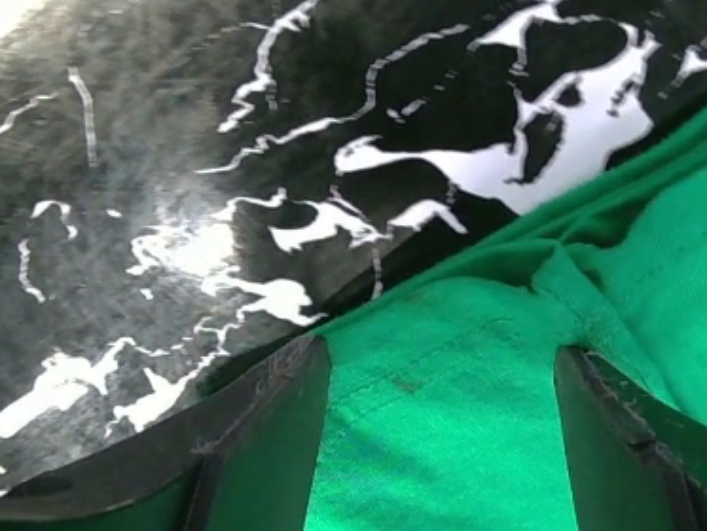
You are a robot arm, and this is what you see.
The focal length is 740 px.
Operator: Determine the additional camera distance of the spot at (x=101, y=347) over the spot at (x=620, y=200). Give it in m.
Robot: Approximately 0.024 metres.
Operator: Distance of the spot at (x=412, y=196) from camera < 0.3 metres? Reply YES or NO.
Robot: YES
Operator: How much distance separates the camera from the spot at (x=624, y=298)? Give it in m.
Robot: Around 0.143 metres.
